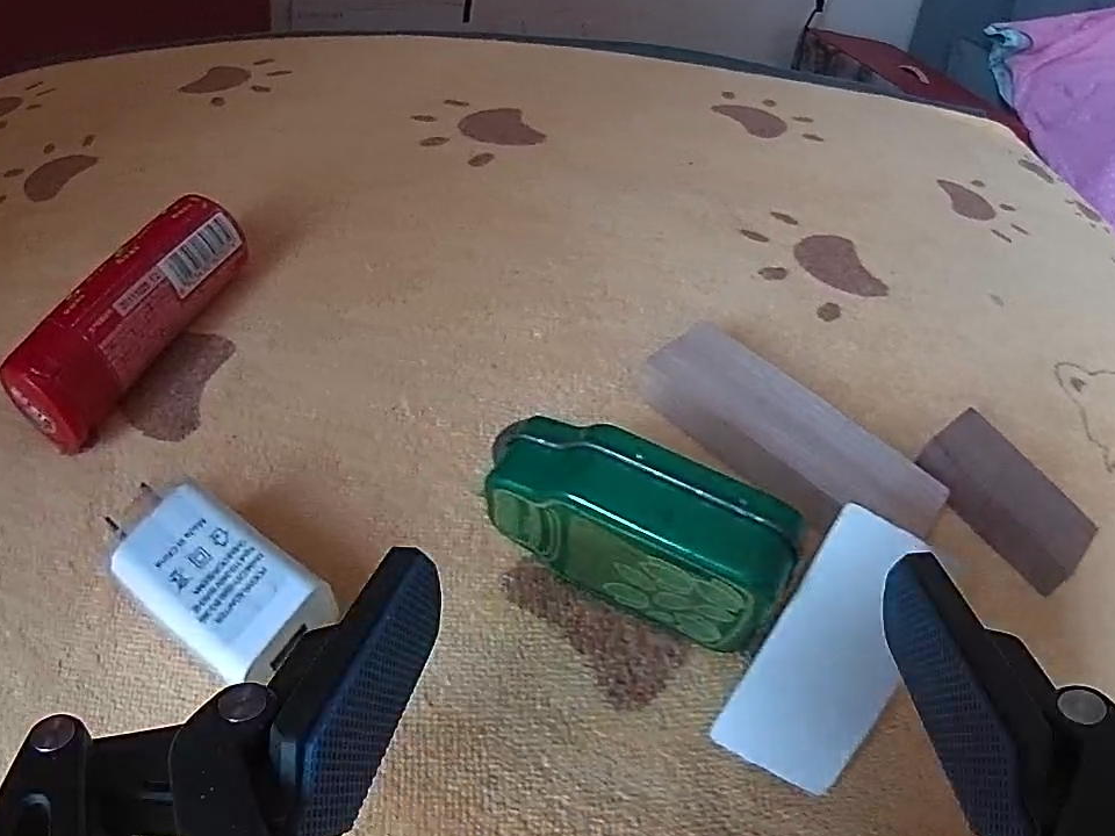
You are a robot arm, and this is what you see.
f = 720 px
Prompt: Suppose someone rolled the white block at column 820, row 661 directly at the white charger. Would it head toward the left or right of the photo?
Response: left

Prompt: If this picture were projected onto a translucent screen, which side would the white charger be on for someone watching from behind it: left or right?
Response: right

Prompt: For a person standing where the camera is and facing the same way, which hand, right or left, is nearer to the white block at column 820, row 661?
Response: right

